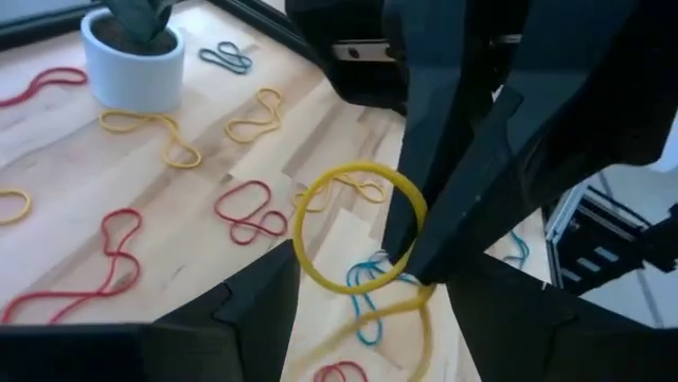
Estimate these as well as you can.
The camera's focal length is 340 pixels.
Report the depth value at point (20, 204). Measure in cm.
About 28.0 centimetres from the camera.
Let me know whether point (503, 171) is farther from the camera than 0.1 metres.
No
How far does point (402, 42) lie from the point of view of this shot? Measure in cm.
It's roughly 10.6 centimetres from the lens.
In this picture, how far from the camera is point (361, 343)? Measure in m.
About 0.320 metres.
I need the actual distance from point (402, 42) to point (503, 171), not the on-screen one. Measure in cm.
5.5 centimetres
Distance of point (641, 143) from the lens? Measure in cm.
Close to 9.0 centimetres.
